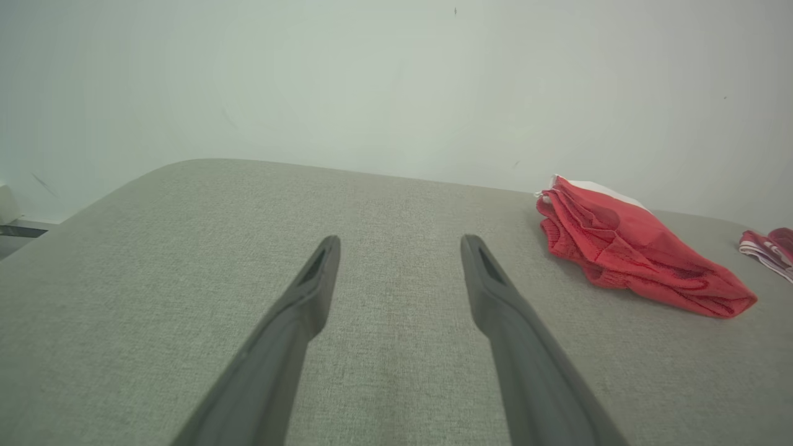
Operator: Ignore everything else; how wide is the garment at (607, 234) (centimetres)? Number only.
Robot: 7.0
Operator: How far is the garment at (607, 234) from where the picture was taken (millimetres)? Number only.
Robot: 269
